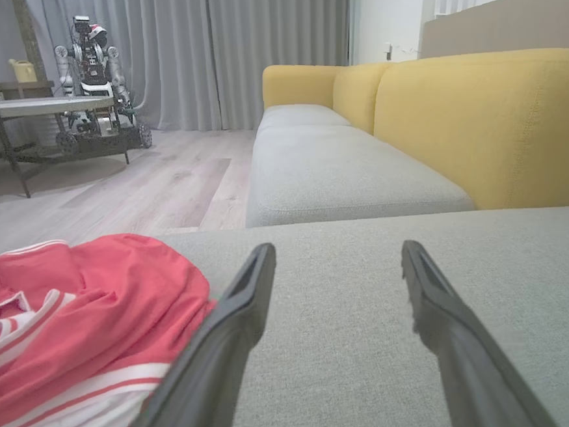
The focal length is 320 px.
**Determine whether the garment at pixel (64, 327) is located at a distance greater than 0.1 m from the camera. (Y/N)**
Y

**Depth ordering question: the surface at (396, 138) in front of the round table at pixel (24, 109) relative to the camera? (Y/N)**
Y

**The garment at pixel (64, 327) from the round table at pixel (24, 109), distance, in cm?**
approximately 202.3 cm

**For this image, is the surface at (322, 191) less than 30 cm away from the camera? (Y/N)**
N

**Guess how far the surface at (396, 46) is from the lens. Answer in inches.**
approximately 81.9 in

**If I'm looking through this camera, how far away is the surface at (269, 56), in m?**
approximately 3.562 m

